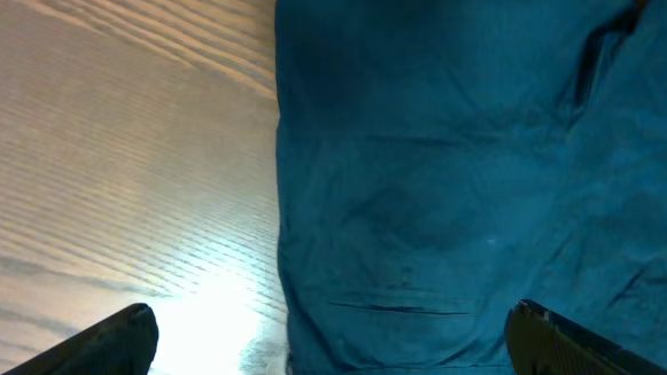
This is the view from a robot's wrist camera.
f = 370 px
- lens-to-pixel [0, 366] distance: 29.3 centimeters
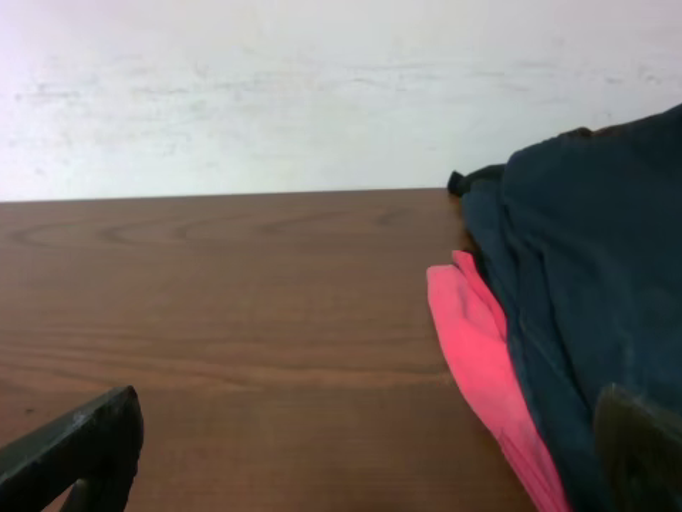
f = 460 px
- lens-to-pixel [236, 315] distance: 40.7 centimeters
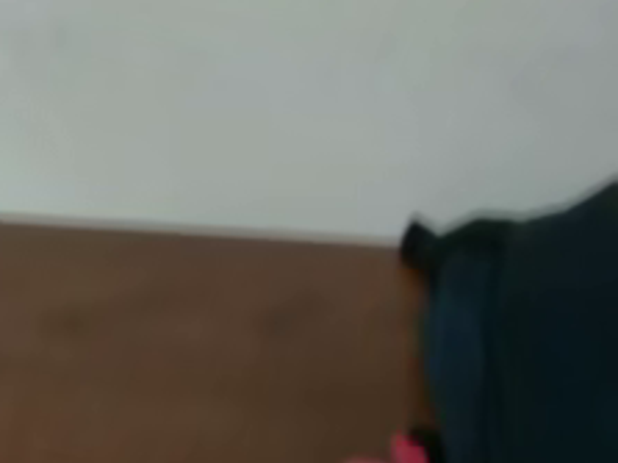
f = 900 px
- lens-to-pixel [486, 59] distance: 56.4 centimeters
